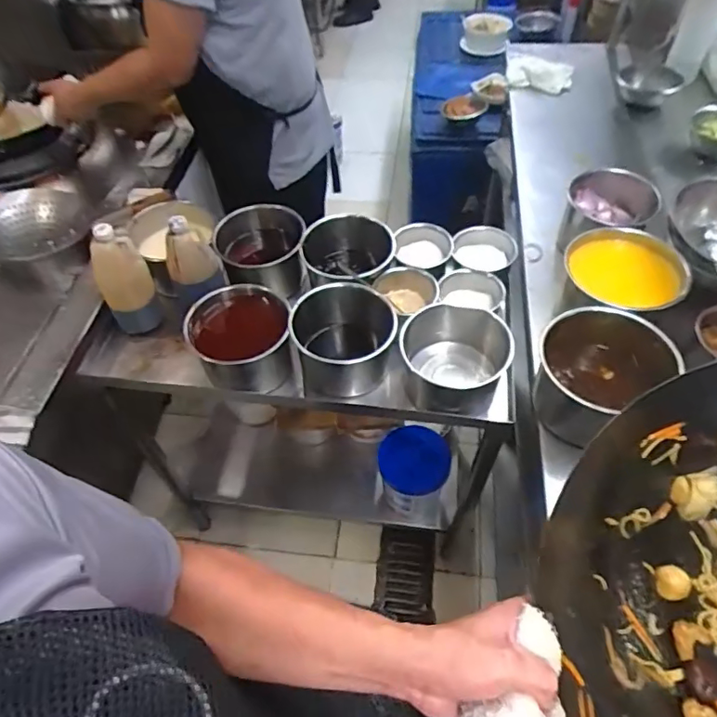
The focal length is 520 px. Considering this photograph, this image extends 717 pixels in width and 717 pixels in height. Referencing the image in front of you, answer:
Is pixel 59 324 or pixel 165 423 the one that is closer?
pixel 59 324

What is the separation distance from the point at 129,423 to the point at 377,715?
3.103ft

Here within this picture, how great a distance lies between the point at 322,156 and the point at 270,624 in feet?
4.003

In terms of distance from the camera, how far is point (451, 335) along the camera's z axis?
0.971 metres

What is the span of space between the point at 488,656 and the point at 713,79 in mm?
1607

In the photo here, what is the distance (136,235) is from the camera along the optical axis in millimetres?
1061

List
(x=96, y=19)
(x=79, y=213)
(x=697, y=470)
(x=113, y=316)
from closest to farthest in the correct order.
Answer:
(x=697, y=470) → (x=113, y=316) → (x=79, y=213) → (x=96, y=19)

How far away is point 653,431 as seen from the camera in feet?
1.642

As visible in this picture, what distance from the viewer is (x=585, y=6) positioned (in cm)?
216.3

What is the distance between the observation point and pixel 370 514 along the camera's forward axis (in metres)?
1.441

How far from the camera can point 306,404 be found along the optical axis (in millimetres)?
914

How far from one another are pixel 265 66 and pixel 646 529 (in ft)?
3.592

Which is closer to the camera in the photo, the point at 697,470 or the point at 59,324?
the point at 697,470

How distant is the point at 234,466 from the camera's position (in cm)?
149.9

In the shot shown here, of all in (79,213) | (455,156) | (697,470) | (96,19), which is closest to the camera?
(697,470)

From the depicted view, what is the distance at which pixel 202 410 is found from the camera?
1847mm

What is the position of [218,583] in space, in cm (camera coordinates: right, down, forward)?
(-11.5, 18.5, 43.1)

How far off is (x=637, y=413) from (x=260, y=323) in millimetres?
740

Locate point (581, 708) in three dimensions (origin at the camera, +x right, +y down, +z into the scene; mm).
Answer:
(189, 295, 443)

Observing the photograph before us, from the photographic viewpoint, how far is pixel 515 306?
1.011 m

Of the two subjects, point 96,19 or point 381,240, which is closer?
point 381,240

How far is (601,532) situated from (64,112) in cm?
137.4

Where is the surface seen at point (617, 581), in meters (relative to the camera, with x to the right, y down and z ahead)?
(0.254, 0.220, 0.516)
